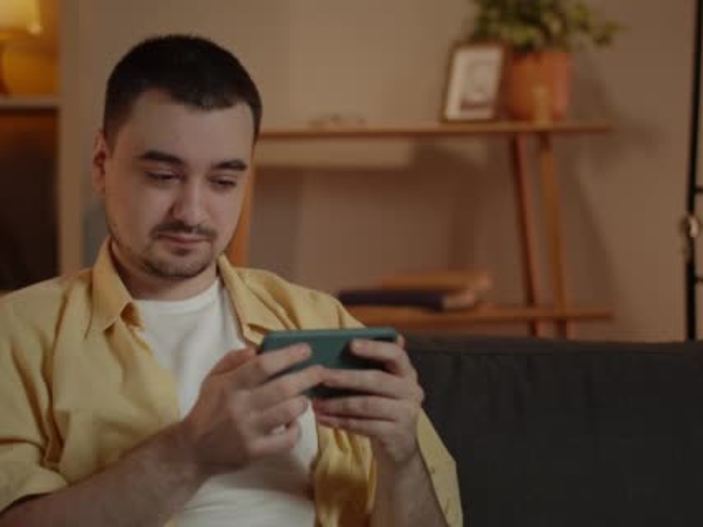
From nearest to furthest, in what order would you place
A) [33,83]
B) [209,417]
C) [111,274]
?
[209,417] → [111,274] → [33,83]

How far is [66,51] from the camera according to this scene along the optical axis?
9.75 ft

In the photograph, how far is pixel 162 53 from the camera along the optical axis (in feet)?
4.49

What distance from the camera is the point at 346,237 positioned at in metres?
3.47

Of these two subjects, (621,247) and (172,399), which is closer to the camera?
(172,399)

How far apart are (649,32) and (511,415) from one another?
6.93 ft

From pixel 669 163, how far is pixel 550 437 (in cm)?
204

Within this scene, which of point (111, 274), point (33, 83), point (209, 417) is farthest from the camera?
point (33, 83)

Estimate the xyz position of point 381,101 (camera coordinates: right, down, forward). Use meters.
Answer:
(0.08, -0.41, 3.45)

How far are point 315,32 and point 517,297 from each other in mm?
857

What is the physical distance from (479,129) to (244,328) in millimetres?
1784

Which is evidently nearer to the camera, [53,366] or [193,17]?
[53,366]

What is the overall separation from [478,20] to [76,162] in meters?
1.00

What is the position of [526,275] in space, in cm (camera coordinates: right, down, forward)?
(42, 3, 324)

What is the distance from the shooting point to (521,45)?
3142 mm

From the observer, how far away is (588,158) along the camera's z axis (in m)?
3.46

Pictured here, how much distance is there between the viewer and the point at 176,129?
52.0 inches

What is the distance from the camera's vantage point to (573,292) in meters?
3.50

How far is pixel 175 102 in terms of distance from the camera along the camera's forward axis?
1.33 meters

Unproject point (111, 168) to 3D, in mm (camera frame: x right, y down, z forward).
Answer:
(-244, -96, 1370)

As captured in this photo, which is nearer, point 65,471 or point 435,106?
point 65,471

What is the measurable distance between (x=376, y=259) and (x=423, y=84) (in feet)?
1.51

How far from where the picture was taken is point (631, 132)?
344 cm
